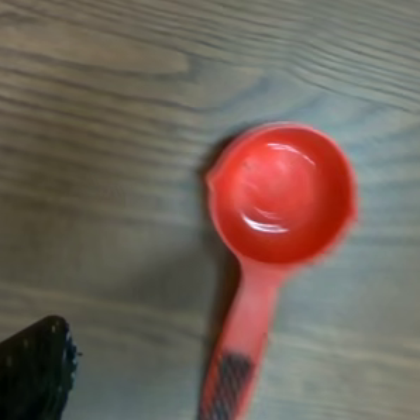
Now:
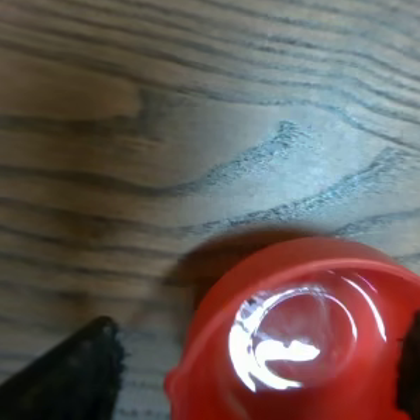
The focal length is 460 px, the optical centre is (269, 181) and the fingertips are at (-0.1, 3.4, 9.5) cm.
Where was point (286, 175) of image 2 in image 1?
[266, 104]
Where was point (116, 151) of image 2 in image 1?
[177, 89]
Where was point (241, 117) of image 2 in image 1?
[241, 74]
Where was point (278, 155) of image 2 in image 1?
[261, 94]
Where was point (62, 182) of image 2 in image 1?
[151, 104]
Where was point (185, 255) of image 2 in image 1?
[213, 144]
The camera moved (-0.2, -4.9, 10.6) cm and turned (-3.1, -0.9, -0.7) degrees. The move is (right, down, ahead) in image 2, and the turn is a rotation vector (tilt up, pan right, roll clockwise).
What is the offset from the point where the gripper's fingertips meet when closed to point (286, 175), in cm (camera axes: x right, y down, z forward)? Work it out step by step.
In image 1: (266, 104)
Lens distortion: small
With the camera's turn undone = (266, 104) rotated by (3.1, 0.9, 0.7) degrees = (274, 78)
Parallax in y = 78 - 175 = -97 px
Pixels from centre = 78 - 181 = -103 px
Depth = (focal length · move down - pixels from centre · move ahead) / parallax = (460 · (-4.9) - (-103) · 10.6) / (-97) = (-2254 - (-1091.8)) / (-97) = -1162.2 / (-97) = 12.0 cm
Right of the camera = (x - centre x) · depth / focal length = (286 - 269) · 12.0 / 460 = 0.4 cm
Down from the camera = (y - centre y) · depth / focal length = (175 - 181) · 12.0 / 460 = -0.2 cm
Offset = (right, down, depth) - fingertips = (0.4, -0.2, 12.0) - (-0.1, 3.4, 9.5) = (0.5, -3.6, 2.5) cm
Would the fingertips close on that exact spot? no
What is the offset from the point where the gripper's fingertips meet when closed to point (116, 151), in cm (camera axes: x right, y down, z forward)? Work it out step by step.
In image 1: (177, 89)
Lens distortion: small
With the camera's turn undone = (177, 89) rotated by (3.1, 0.9, 0.7) degrees = (185, 62)
Parallax in y = 62 - 151 = -89 px
Pixels from centre = 62 - 181 = -119 px
Depth = (focal length · move down - pixels from centre · move ahead) / parallax = (460 · (-4.9) - (-119) · 10.6) / (-89) = (-2254 - (-1261.4)) / (-89) = -992.6 / (-89) = 11.2 cm
Right of the camera = (x - centre x) · depth / focal length = (116 - 269) · 11.2 / 460 = -3.7 cm
Down from the camera = (y - centre y) · depth / focal length = (151 - 181) · 11.2 / 460 = -0.7 cm
Offset = (right, down, depth) - fingertips = (-3.7, -0.7, 11.2) - (-0.1, 3.4, 9.5) = (-3.6, -4.1, 1.7) cm
Would the fingertips close on that exact spot? no
